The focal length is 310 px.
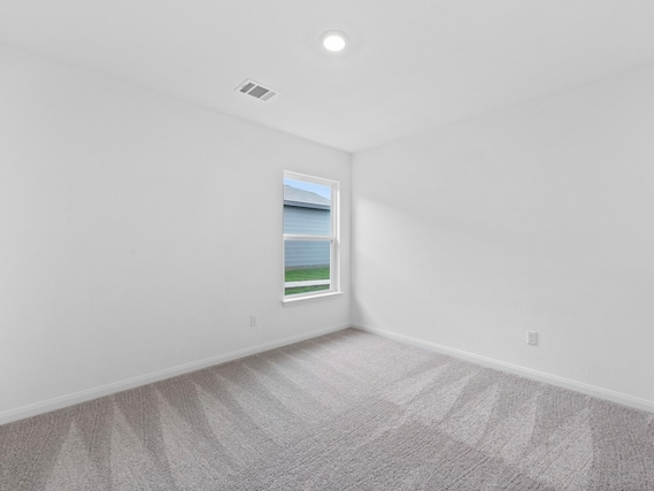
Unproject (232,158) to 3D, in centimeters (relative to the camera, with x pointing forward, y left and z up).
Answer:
(323, 97, 90)

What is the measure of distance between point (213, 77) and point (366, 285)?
2.93 m

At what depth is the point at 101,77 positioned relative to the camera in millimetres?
2450

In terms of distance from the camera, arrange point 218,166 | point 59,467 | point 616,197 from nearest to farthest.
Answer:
point 59,467, point 616,197, point 218,166

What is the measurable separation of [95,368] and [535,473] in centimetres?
300

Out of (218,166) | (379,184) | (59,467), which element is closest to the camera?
(59,467)

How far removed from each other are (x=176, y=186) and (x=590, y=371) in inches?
150

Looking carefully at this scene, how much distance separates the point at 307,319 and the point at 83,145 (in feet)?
9.06

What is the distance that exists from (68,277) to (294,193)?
237 cm

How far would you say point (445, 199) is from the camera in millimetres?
3376

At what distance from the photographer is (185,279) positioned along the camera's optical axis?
291cm

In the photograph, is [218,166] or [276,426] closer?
[276,426]

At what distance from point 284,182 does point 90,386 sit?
2631 mm

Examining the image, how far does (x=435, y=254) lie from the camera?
3461 mm

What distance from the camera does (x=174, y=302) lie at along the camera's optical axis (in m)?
2.84

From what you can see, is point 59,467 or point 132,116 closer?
point 59,467

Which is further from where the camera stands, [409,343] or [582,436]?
[409,343]

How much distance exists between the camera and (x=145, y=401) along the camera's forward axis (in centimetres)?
237

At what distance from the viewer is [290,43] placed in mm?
2045

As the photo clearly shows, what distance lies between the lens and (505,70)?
7.60 feet

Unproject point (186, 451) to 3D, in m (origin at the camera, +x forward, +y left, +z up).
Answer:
(1.81, 0.81, -1.19)

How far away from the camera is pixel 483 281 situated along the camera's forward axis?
3071mm

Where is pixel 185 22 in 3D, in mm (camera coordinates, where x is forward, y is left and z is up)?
(1878, 845, 1337)
